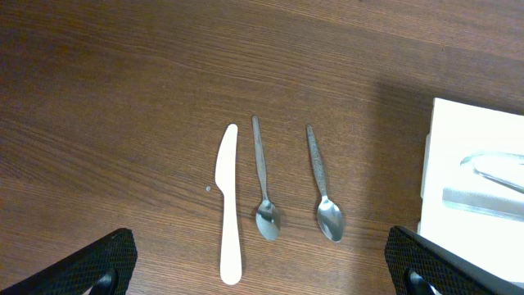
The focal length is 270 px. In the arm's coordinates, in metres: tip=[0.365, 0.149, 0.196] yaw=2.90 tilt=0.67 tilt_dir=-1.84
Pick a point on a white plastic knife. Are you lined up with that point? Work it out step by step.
White plastic knife: pixel (226, 159)
Where the gripper would land if lowered vertically: (257, 217)
Offset right in the image ≈ -0.037 m
Offset up in the image ≈ 0.065 m
Image right, in the arm's axes = (cos(yaw), sin(yaw)) = (cos(2.90), sin(2.90)) = (-0.971, 0.239)
Image up, in the arm's axes = (-sin(yaw), cos(yaw)) = (-0.239, -0.971)
Move = offset right × image right + offset up × image up = -0.037 × (-0.971, 0.239) + 0.065 × (-0.239, -0.971) = (0.020, -0.072) m
Goal = tip + move = (0.365, 0.149) + (0.020, -0.072) = (0.385, 0.077) m
Length of the move = √(0.020² + (-0.072)²) = 0.075 m
Lined up (within 0.02 m)? 0.075 ≥ 0.02, so no
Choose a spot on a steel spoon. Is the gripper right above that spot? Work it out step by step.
Steel spoon: pixel (330, 217)
Where the gripper would land if lowered vertically: (257, 217)
Offset right in the image ≈ 0.081 m
Offset up in the image ≈ 0.000 m
Image right, in the arm's axes = (cos(yaw), sin(yaw)) = (cos(2.90), sin(2.90)) = (-0.971, 0.239)
Image up, in the arm's axes = (-sin(yaw), cos(yaw)) = (-0.239, -0.971)
Move = offset right × image right + offset up × image up = 0.081 × (-0.971, 0.239) + 0.000 × (-0.239, -0.971) = (-0.079, 0.019) m
Goal = tip + move = (0.365, 0.149) + (-0.079, 0.019) = (0.286, 0.168) m
Length of the move = √((-0.079)² + 0.019²) = 0.081 m
Lined up (within 0.02 m)? 0.081 ≥ 0.02, so no
